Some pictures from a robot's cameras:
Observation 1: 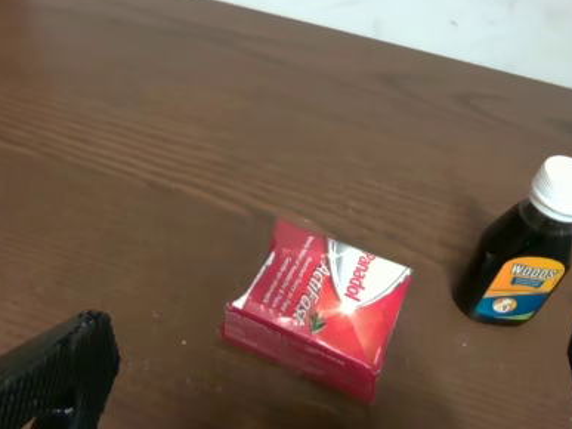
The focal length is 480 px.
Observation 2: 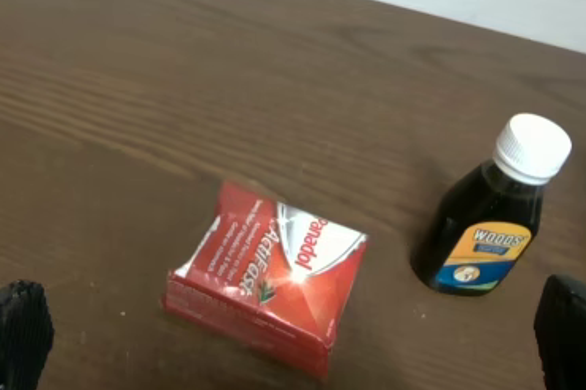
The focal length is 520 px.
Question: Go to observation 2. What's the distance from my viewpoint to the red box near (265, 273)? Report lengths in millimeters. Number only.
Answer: 247

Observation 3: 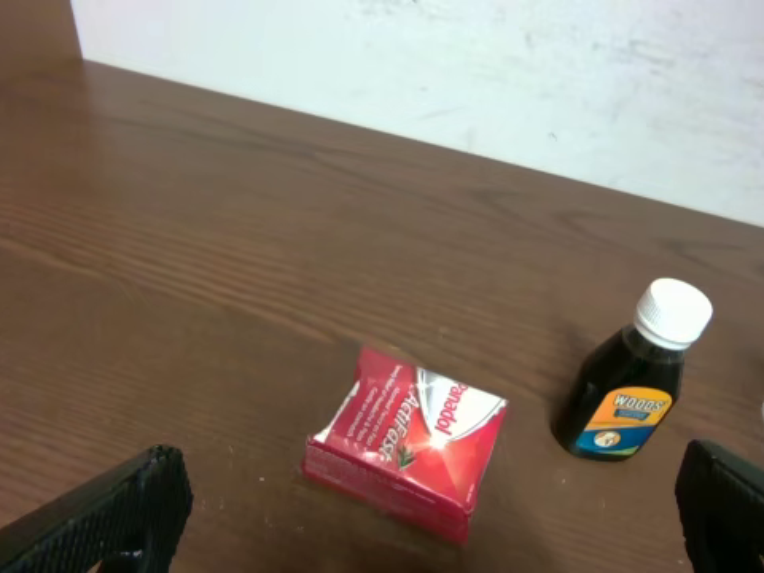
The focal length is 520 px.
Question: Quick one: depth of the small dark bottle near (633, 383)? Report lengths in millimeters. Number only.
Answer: 257

